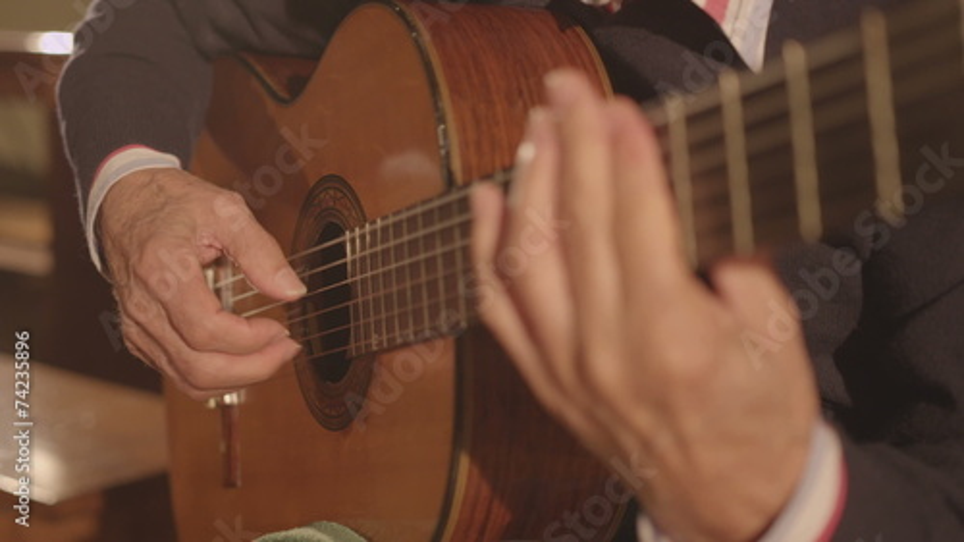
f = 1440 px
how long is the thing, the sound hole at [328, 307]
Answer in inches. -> About 5.2 in
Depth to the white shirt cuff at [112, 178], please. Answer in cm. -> About 85.8 cm
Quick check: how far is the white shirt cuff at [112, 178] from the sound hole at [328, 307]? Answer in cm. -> About 19.2 cm
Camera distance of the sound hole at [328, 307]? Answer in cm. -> About 74.9 cm
